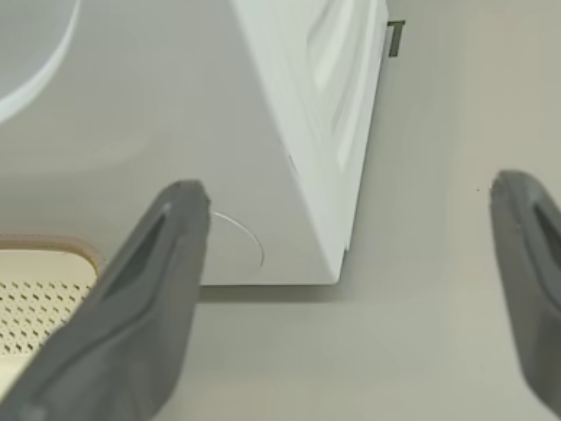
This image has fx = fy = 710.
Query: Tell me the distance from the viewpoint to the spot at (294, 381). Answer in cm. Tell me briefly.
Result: 60.5 cm.
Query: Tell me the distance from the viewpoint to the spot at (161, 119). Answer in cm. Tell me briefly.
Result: 50.9 cm.
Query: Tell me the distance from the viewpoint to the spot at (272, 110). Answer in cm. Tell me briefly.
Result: 48.1 cm.
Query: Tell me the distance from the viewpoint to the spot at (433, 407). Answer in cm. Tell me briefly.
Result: 55.5 cm.
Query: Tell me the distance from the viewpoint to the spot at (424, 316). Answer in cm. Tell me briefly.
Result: 60.9 cm.
